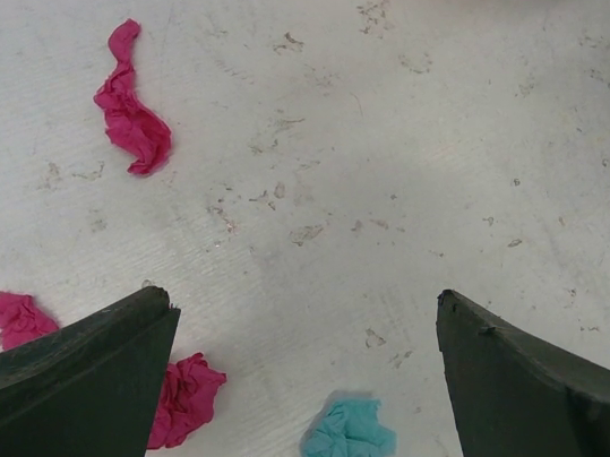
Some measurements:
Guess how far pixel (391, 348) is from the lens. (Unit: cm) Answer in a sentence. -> Seen from the camera, pixel (391, 348) lies at a depth of 30.7 cm.
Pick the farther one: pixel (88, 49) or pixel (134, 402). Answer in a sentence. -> Comparing how far pixel (88, 49) and pixel (134, 402) are from the camera, the farther is pixel (88, 49).
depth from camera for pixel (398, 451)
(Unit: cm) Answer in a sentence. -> Pixel (398, 451) lies at roughly 29.4 cm from the camera.
